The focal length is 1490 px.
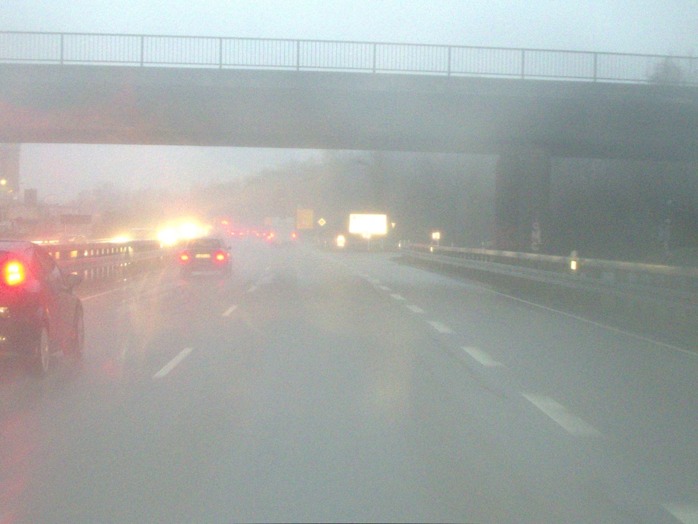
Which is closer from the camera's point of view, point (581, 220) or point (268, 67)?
point (581, 220)

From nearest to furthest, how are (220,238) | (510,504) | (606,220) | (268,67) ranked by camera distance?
(510,504) < (606,220) < (268,67) < (220,238)

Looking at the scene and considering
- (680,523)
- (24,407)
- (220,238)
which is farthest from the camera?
(220,238)

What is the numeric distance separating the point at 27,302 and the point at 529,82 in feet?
118

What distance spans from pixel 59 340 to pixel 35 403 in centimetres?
61

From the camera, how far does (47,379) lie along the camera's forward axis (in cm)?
1379

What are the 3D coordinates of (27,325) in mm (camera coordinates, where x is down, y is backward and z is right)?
(578, -13821, -2975)

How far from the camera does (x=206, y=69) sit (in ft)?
153

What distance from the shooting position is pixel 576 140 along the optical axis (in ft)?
167

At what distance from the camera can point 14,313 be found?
45.1 feet

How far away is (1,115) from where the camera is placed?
158 feet

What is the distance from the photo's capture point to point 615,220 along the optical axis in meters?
35.0

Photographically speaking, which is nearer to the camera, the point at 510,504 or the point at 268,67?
the point at 510,504

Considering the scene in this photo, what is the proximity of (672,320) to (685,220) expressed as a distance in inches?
1907

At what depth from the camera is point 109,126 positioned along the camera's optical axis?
48.4m

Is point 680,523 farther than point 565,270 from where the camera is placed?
No

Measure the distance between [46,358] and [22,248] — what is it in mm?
1073

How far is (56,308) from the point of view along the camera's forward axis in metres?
13.7

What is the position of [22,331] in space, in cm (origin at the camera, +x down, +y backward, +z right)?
(63, -1373, -300)

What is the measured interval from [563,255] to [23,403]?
2299 cm

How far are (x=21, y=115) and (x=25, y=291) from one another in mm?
35476

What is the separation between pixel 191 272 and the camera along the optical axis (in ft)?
166

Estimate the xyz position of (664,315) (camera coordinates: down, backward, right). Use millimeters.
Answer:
(967, -27381, 5771)
